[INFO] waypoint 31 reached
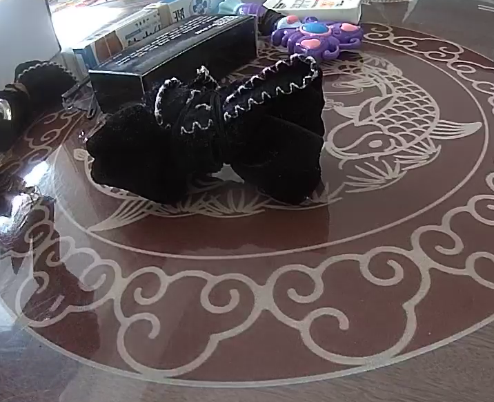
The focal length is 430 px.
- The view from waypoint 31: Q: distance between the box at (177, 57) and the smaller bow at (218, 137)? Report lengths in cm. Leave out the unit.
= 10.5
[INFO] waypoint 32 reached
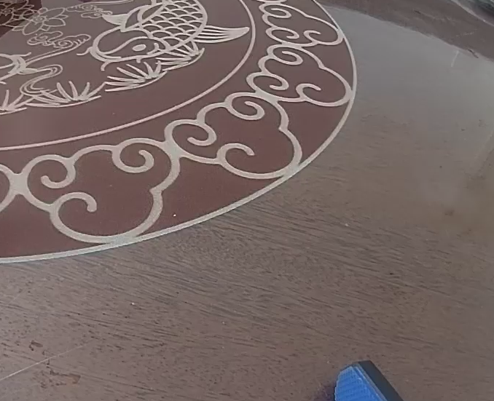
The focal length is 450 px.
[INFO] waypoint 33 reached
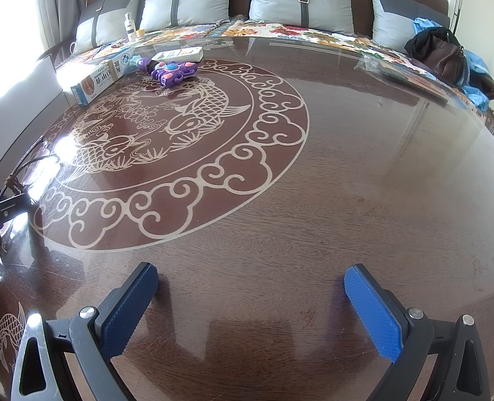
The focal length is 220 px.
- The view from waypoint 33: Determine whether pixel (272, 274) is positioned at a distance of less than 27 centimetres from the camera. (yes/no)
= yes
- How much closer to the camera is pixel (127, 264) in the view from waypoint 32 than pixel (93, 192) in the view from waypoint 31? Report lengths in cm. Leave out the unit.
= 8.1
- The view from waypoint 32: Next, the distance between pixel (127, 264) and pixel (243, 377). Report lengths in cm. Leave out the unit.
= 4.8
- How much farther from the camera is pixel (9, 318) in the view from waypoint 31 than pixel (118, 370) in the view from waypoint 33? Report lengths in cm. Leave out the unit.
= 8.2
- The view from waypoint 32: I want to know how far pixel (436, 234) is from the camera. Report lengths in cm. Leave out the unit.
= 16.3
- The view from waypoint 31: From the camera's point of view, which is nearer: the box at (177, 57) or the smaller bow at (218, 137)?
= smaller bow
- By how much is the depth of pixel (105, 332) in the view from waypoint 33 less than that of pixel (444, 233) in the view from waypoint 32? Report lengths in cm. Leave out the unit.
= 10.8
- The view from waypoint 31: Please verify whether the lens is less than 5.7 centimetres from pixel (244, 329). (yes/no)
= no
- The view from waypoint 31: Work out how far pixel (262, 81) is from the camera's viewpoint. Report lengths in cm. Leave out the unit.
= 15.9
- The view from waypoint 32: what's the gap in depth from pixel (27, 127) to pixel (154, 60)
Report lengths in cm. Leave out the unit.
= 4.1
